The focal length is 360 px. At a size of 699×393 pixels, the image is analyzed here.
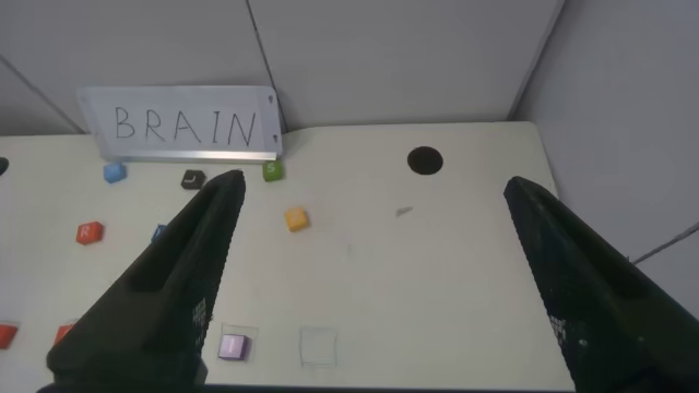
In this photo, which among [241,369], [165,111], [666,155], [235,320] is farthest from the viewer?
[165,111]

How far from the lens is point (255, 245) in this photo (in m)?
0.543

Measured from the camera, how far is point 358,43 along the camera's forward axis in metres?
0.505

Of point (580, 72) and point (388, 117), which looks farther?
point (388, 117)

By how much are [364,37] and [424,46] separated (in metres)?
0.088

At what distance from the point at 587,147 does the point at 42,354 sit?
80.2 cm

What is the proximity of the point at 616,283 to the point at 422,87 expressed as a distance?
21.06 inches

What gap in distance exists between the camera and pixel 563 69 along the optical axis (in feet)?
1.715

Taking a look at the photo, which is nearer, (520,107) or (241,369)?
(241,369)

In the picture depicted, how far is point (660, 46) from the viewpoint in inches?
13.93

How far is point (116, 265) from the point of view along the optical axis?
0.542 metres

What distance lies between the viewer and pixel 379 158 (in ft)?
1.984

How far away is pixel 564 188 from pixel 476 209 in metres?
0.142

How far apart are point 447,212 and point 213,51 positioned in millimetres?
424

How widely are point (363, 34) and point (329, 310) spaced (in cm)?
38.6

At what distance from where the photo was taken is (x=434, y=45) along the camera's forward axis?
50.7cm

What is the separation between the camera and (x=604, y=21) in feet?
1.399

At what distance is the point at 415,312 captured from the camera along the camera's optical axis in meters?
0.478

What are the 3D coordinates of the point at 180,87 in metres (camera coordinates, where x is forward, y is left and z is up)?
(0.567, 0.267, 0.181)

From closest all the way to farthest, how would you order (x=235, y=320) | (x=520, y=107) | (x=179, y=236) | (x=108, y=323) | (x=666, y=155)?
1. (x=108, y=323)
2. (x=179, y=236)
3. (x=666, y=155)
4. (x=235, y=320)
5. (x=520, y=107)

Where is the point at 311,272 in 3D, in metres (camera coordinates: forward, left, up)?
(0.516, 0.051, -0.104)

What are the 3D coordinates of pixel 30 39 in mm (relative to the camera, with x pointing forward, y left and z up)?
(510, 460, 233)

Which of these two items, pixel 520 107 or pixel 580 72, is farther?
pixel 520 107
